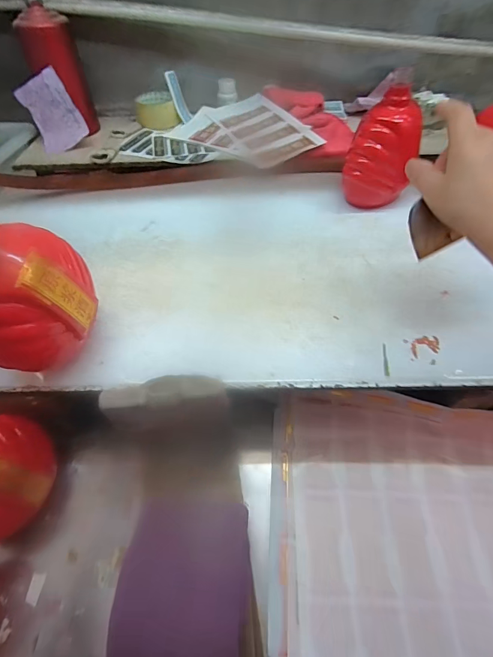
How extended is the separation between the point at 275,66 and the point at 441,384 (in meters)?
0.665

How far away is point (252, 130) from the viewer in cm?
65.2

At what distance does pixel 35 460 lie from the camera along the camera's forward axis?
40.5 cm

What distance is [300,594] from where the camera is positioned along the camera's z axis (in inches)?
14.68

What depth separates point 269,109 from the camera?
68.7cm

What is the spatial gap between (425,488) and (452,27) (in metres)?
0.798

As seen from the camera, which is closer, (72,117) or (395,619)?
(395,619)

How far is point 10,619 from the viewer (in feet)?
1.208

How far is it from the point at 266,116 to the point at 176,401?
582mm

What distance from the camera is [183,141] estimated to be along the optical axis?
2.160ft

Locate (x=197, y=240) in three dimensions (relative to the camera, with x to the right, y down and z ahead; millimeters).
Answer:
(-71, -127, 509)

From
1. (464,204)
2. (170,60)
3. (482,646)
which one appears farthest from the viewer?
(170,60)

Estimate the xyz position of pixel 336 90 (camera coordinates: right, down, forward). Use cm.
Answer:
(18.2, -48.1, 71.7)

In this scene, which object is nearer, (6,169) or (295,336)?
(295,336)

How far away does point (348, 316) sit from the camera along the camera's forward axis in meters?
0.421

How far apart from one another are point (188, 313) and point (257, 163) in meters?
0.317

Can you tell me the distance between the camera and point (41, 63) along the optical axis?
1.983ft

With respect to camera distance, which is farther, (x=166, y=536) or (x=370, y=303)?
(x=370, y=303)

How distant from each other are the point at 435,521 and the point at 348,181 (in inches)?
17.77

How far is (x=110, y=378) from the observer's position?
385 mm

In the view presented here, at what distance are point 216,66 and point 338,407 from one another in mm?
664

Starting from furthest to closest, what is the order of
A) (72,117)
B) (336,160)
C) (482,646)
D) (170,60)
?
(170,60) → (72,117) → (336,160) → (482,646)

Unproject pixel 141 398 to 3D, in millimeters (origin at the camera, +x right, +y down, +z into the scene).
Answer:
(-101, 68, 344)
